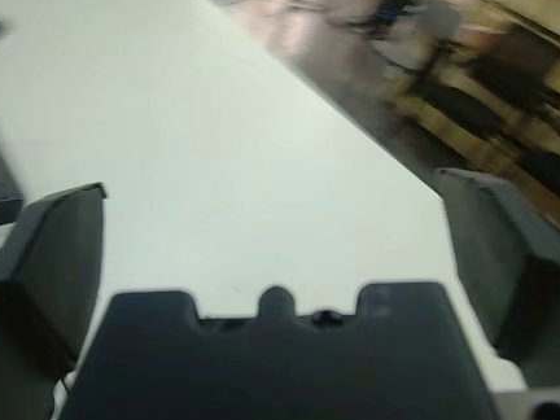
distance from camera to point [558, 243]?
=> Maybe 7 cm.
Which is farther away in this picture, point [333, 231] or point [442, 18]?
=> Point [442, 18], I'd say.
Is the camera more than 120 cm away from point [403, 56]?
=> yes
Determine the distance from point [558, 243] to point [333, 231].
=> approx 38 cm
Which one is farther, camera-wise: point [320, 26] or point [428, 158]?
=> Farther: point [320, 26]
